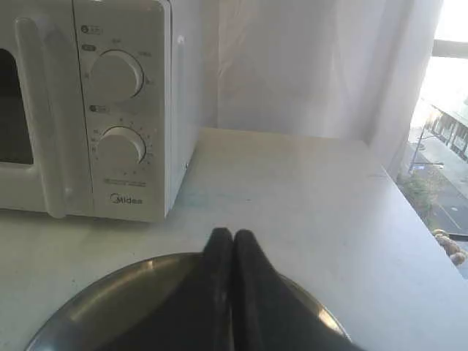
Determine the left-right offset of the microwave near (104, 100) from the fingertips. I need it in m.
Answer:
0.119 m to the left
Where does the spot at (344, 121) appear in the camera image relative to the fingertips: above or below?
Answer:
above
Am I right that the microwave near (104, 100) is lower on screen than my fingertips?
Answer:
no
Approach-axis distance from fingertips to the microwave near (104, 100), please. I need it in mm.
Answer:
~244 mm
